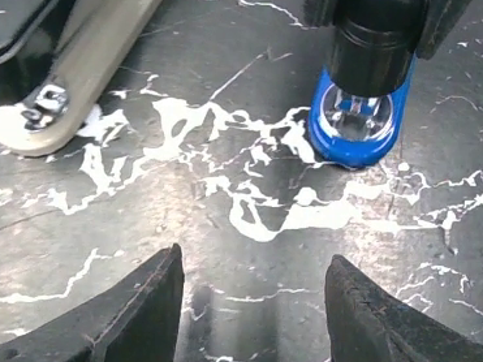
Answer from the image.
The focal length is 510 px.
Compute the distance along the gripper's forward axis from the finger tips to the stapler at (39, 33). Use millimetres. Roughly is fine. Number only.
62
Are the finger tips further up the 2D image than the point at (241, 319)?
yes
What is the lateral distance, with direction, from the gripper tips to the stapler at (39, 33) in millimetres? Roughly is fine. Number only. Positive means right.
-67
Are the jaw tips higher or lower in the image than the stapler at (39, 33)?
lower
